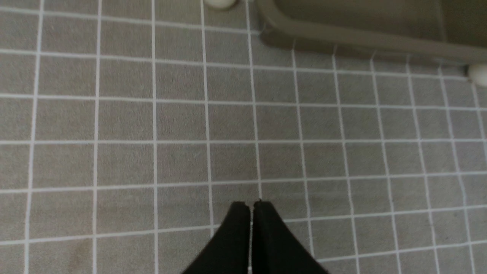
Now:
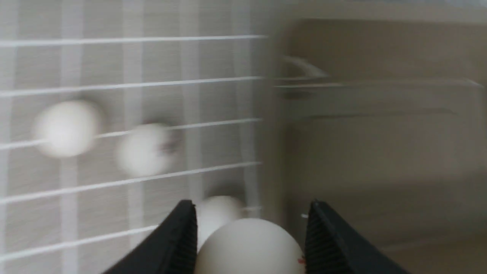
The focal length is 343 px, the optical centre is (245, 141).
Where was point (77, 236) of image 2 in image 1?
out of view
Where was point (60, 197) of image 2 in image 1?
out of view
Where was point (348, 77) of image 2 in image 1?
out of view
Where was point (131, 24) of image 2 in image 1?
out of view
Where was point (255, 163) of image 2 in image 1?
out of view
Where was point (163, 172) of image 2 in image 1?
out of view
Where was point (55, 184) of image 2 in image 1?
out of view
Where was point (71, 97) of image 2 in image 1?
out of view
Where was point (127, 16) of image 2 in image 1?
out of view
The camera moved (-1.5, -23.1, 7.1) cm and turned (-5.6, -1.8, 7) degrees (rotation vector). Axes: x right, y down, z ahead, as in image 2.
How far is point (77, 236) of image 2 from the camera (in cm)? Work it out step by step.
Same point in image 1: out of view, so can't triangulate
Depth by eye ≈ 25.6 cm
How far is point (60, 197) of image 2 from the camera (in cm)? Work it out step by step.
Same point in image 1: out of view, so can't triangulate
Depth by eye ≈ 25.7 cm
